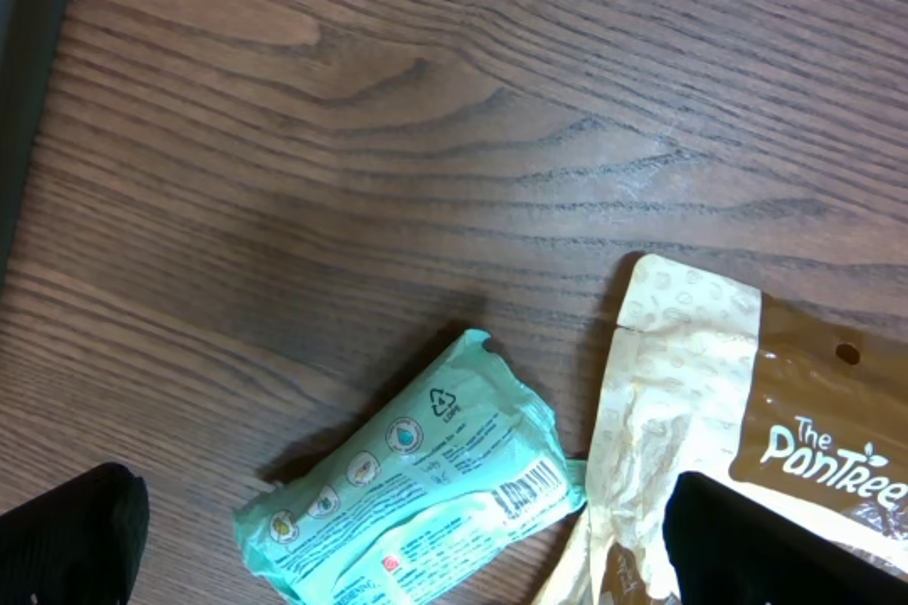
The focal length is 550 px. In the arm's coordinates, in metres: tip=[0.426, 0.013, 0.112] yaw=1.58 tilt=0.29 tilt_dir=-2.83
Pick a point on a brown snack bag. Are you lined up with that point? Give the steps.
Brown snack bag: pixel (760, 397)
Spot straight below the gripper: (423, 336)
Gap right in the picture ≈ 0.109 m
Gap up in the picture ≈ -0.009 m
Picture right, in the arm's axes = (cos(yaw), sin(yaw)) = (cos(1.58), sin(1.58)) = (-0.009, 1.000)
Picture up, in the arm's axes = (-sin(yaw), cos(yaw)) = (-1.000, -0.009)
Move = gap right * picture right + gap up * picture up = 0.109 * (-0.009, 1.000) + (-0.009) * (-1.000, -0.009) = (0.008, 0.109) m
New position = tip + move = (0.426, 0.013) + (0.008, 0.109) = (0.434, 0.122) m
Distance to move = sqrt(0.008^2 + 0.109^2) = 0.109 m
Lined up (within 0.02 m)? 0.109 >= 0.02, so no
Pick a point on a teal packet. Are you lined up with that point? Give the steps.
Teal packet: pixel (451, 478)
Spot straight below the gripper: (423, 336)
Gap right in the picture ≈ 0.012 m
Gap up in the picture ≈ -0.046 m
Picture right, in the arm's axes = (cos(yaw), sin(yaw)) = (cos(1.58), sin(1.58)) = (-0.009, 1.000)
Picture up, in the arm's axes = (-sin(yaw), cos(yaw)) = (-1.000, -0.009)
Move = gap right * picture right + gap up * picture up = 0.012 * (-0.009, 1.000) + (-0.046) * (-1.000, -0.009) = (0.046, 0.012) m
New position = tip + move = (0.426, 0.013) + (0.046, 0.012) = (0.472, 0.025) m
Distance to move = sqrt(0.046^2 + 0.012^2) = 0.048 m
Lined up (within 0.02 m)? 0.048 >= 0.02, so no
